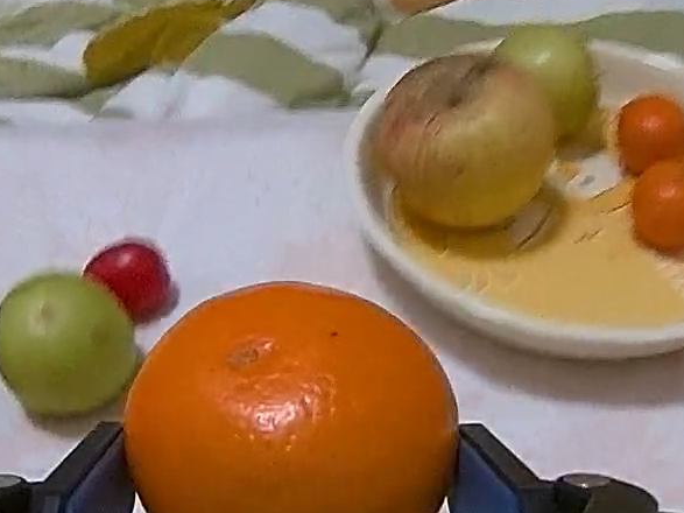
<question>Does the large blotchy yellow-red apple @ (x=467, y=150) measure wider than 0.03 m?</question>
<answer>Yes.</answer>
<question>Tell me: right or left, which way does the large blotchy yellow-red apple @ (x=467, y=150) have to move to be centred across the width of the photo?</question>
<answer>left</answer>
